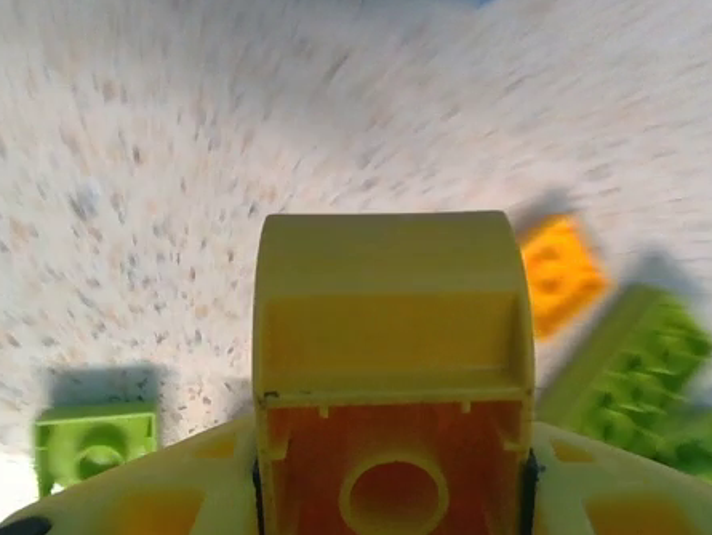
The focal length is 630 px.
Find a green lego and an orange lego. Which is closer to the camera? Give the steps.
Green lego: at (84, 442), depth ≈ 17.1 cm
Orange lego: at (567, 282), depth ≈ 20.8 cm
Comparison: 17.1 < 20.8
Closer to the camera: green lego
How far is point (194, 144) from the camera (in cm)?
18.2
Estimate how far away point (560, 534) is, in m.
0.065
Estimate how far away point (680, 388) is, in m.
0.212
